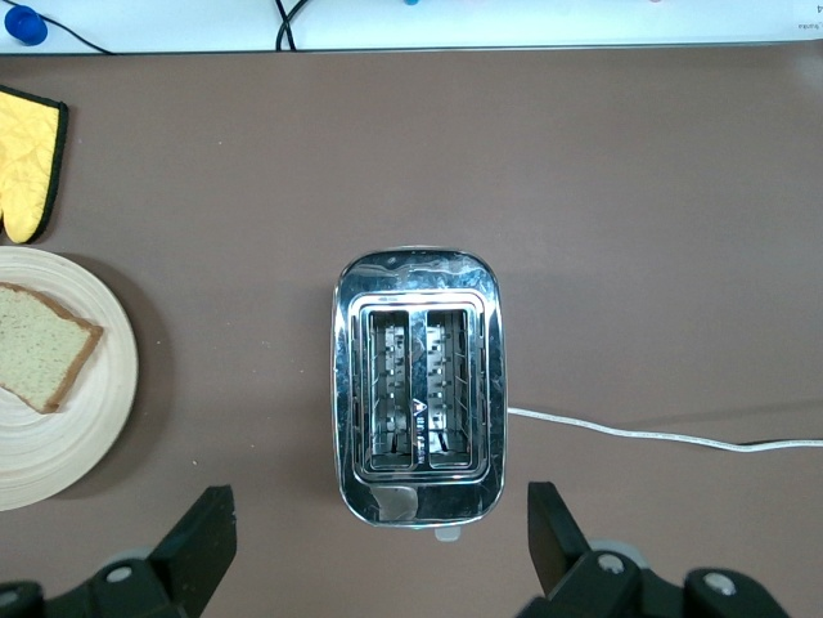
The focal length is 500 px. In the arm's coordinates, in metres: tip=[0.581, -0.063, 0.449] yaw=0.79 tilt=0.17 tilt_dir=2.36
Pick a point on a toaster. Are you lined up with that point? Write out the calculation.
Toaster: pixel (419, 385)
Going straight down, the gripper lands at: (401, 389)
Gap right in the picture ≈ 0.018 m
Gap up in the picture ≈ 0.009 m
Picture right, in the arm's axes = (cos(yaw), sin(yaw)) = (cos(0.79), sin(0.79)) = (0.704, 0.710)
Picture up, in the arm's axes = (-sin(yaw), cos(yaw)) = (-0.710, 0.704)
Move = gap right × picture right + gap up × picture up = 0.018 × (0.704, 0.710) + 0.009 × (-0.710, 0.704) = (0.006, 0.019) m
New position = tip + move = (0.581, -0.063) + (0.006, 0.019) = (0.587, -0.044) m
Distance to move = √(0.006² + 0.019²) = 0.01992 m
Lined up (within 0.02 m)? 0.01992 < 0.02, so yes
